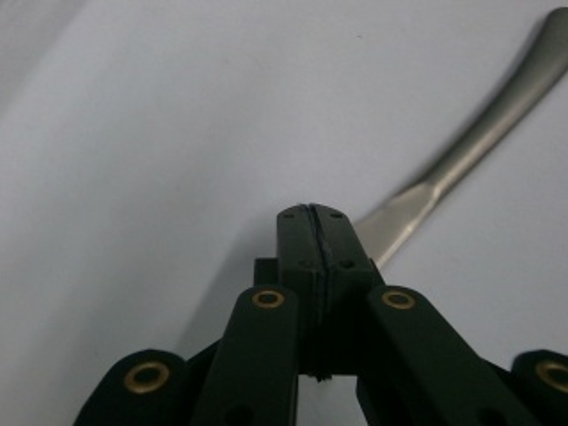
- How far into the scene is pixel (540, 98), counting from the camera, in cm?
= 14.1
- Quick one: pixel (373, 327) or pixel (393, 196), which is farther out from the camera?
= pixel (393, 196)
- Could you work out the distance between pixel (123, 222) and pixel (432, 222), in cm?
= 9.6
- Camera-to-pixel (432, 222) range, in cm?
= 12.3
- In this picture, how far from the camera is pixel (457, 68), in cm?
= 14.5
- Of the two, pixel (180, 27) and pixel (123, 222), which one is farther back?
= pixel (180, 27)
